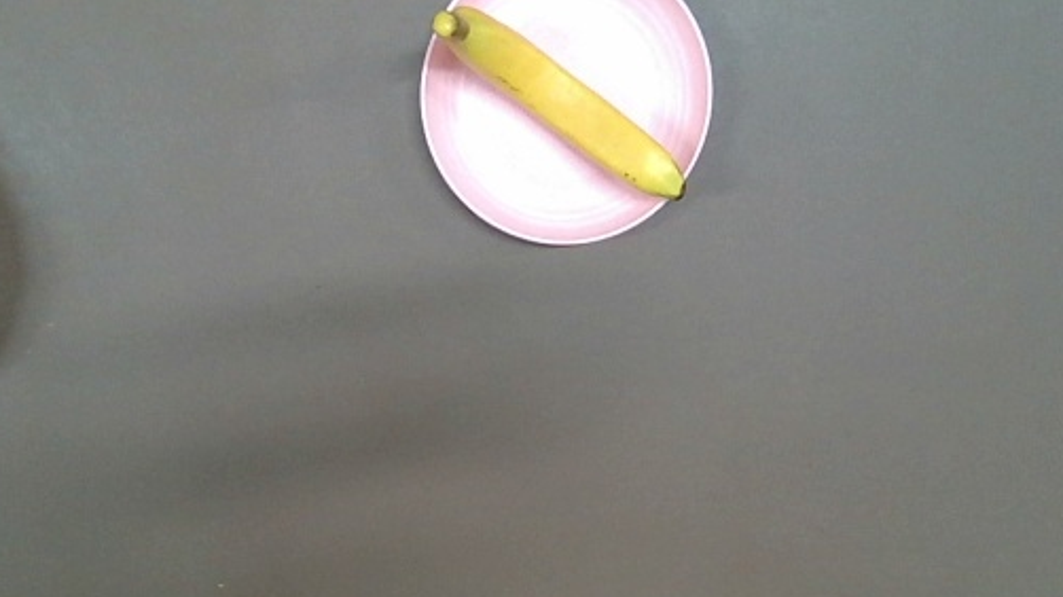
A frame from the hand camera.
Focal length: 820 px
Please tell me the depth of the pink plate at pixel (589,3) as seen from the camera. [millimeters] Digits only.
553
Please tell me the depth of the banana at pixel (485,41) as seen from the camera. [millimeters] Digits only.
525
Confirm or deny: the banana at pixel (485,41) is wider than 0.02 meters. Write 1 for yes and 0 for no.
1
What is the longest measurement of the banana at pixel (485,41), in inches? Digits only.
7.6
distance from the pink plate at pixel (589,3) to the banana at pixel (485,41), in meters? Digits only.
0.083
